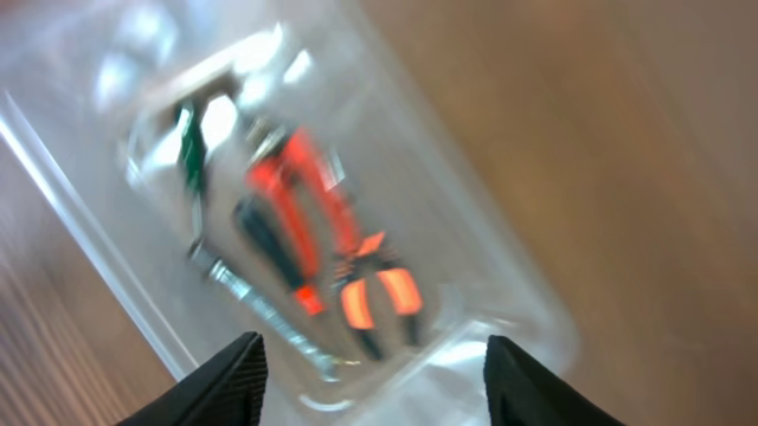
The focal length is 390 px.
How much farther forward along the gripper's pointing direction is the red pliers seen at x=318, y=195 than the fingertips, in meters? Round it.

0.22 m

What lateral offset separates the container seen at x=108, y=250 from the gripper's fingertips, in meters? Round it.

Left by 0.20 m

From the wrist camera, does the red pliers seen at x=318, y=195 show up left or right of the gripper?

Left

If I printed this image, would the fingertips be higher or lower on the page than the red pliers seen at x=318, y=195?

Lower

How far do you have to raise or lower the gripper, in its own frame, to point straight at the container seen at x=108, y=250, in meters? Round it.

Down by 0.07 m

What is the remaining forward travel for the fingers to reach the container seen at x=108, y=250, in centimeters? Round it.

17 cm

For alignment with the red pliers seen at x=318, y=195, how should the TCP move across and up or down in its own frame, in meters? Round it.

Left by 0.05 m and down by 0.05 m

